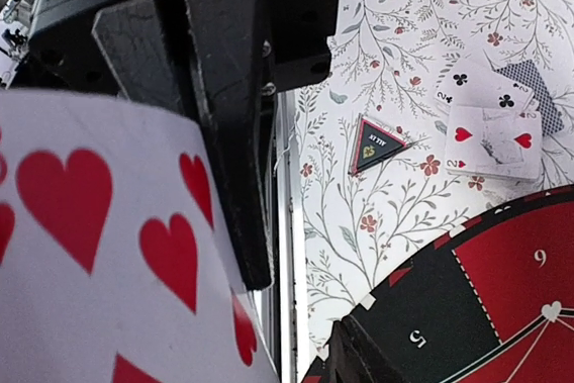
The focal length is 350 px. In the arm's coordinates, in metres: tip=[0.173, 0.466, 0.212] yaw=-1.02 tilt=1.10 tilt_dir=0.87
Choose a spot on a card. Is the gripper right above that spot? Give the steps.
Card: at (473, 85)
Spot straight below the gripper: (399, 333)
Gap right in the picture ≈ 0.120 m
Gap up in the picture ≈ 0.199 m
Picture right, in the arm's axes = (cos(yaw), sin(yaw)) = (cos(-1.02), sin(-1.02)) = (0.523, -0.852)
Picture up, in the arm's axes = (-sin(yaw), cos(yaw)) = (0.852, 0.523)
Move = gap right · picture right + gap up · picture up = 0.120 · (0.523, -0.852) + 0.199 · (0.852, 0.523) = (0.232, 0.002) m
Goal = tip + move = (0.173, 0.466) + (0.232, 0.002) = (0.405, 0.468) m
Length of the move = √(0.232² + 0.002²) = 0.232 m
Lined up (within 0.02 m)? 0.232 ≥ 0.02, so no
